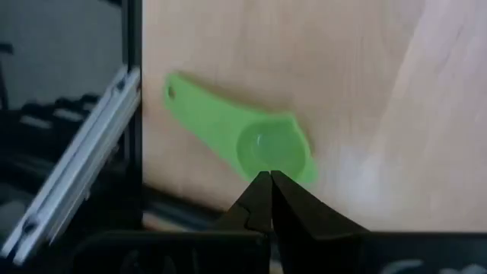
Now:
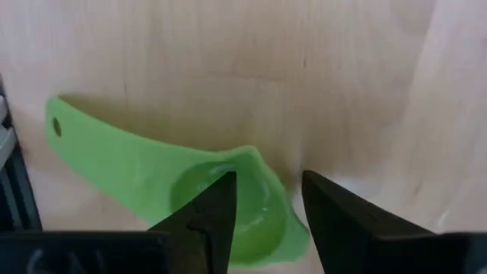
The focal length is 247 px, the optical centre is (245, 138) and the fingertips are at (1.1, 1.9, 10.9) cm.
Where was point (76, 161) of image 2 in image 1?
[181, 114]
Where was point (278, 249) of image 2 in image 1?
[300, 174]
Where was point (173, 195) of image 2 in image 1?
[239, 143]
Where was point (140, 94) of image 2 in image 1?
[225, 75]
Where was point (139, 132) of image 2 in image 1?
[222, 96]
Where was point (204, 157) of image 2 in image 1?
[259, 119]
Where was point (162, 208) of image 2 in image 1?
[232, 150]
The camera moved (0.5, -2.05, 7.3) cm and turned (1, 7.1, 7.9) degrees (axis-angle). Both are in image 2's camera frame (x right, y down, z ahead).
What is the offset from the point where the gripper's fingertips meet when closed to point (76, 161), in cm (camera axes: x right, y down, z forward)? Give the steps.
In image 1: (181, 114)
Lens distortion: small
Without the rotation = (181, 114) rotated by (-1, -7.1, -7.9) degrees = (145, 129)
Shift in x = 145 - 76 = 69 px
Pixels from centre = 145 - 245 = -100 px
Depth = (focal length * move right - pixels from centre * move ahead) / shift = (247 * 0.5 - (-100) * 7.3) / 69 = (123.5 - (-730)) / 69 = 853.5 / 69 = 12.4 cm
Right of the camera = (x - centre x) * depth / focal length = (76 - 245) * 12.4 / 247 = -8.5 cm
Down from the camera = (y - centre y) * depth / focal length = (161 - 138) * 12.4 / 247 = 1.2 cm
From the fingertips = (right, down, depth) - fingertips = (-8.5, 1.2, 12.4) - (1.1, 1.9, 10.9) = (-9.6, -0.7, 1.5) cm
Between the fingers? no
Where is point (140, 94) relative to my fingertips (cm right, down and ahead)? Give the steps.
In image 1: (225, 75)
Lens distortion: small
Without the rotation = (225, 75) rotated by (-1, -7.1, -7.9) degrees = (186, 84)
Shift in x = 186 - 140 = 46 px
Pixels from centre = 186 - 245 = -59 px
Depth = (focal length * move right - pixels from centre * move ahead) / shift = (247 * 0.5 - (-59) * 7.3) / 46 = (123.5 - (-430.7)) / 46 = 554.2 / 46 = 12.0 cm
Right of the camera = (x - centre x) * depth / focal length = (140 - 245) * 12.0 / 247 = -5.1 cm
Down from the camera = (y - centre y) * depth / focal length = (94 - 138) * 12.0 / 247 = -2.1 cm
From the fingertips = (right, down, depth) - fingertips = (-5.1, -2.1, 12.0) - (1.1, 1.9, 10.9) = (-6.2, -4.0, 1.1) cm
Between the fingers? no
